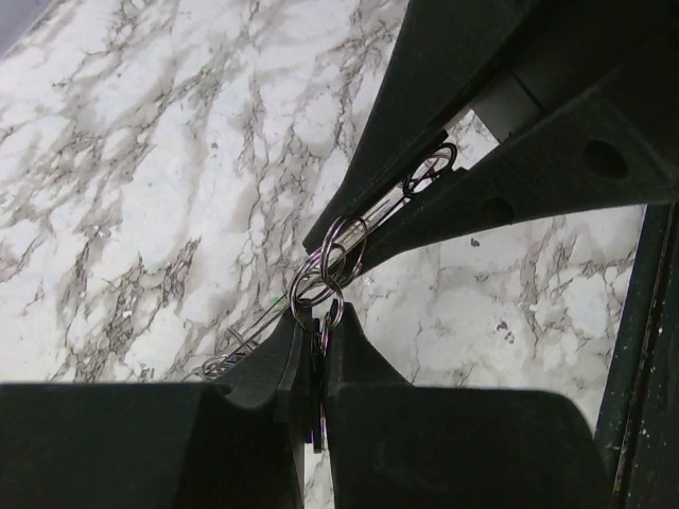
From where the picture was taken, the surface at column 283, row 258 is about 0.384m away.
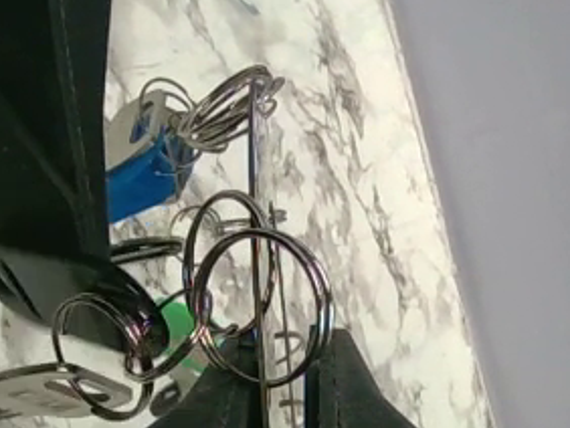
From where the picture was taken, the surface at column 51, row 9 is about 0.119m away.
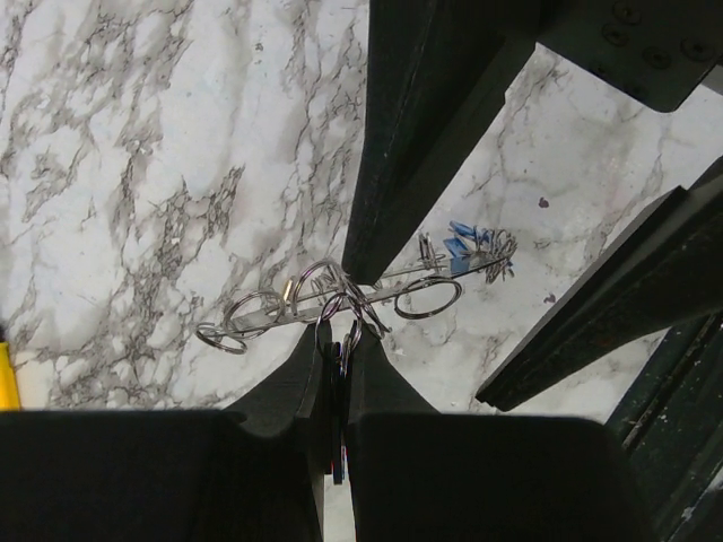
From where the picture was taken, the surface at column 251, row 398 is about 0.084m away.
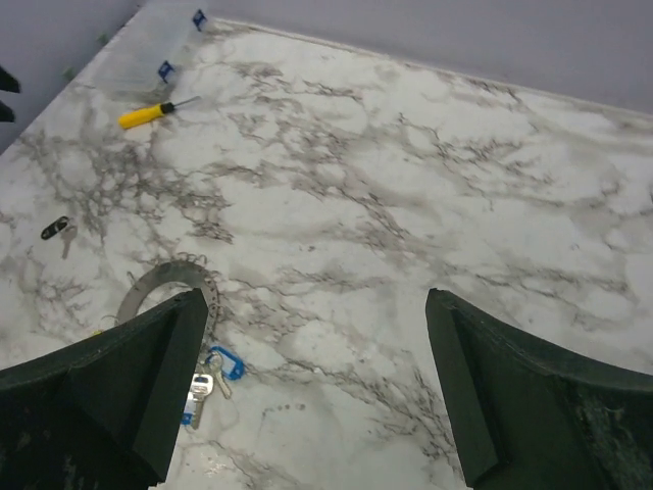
From where the picture was taken, the surface at column 228, row 279 is about 0.468m away.
